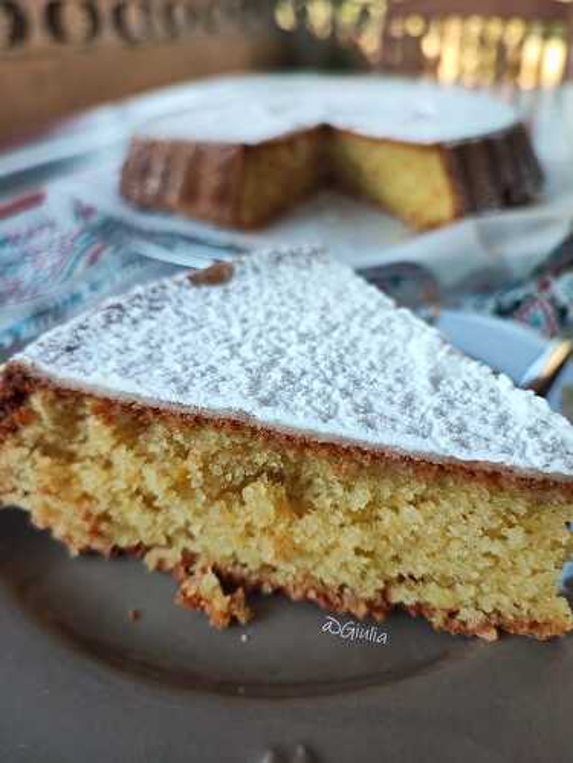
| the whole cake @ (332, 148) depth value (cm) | 70.3 |
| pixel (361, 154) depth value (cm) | 68.9 |
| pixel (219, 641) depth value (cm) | 45.1 |
